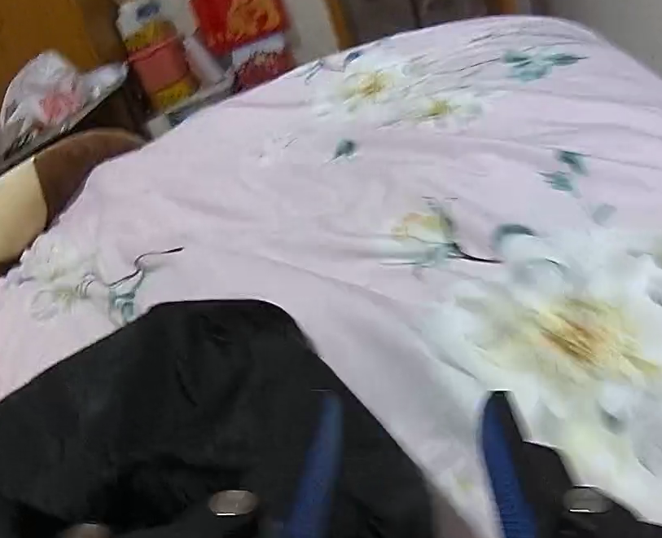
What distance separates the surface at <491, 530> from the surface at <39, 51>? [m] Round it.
2.3m
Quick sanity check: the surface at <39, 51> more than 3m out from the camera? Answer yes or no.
no
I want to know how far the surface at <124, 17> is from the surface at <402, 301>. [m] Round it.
2.3m
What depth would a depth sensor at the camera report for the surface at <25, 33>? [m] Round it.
1.7m
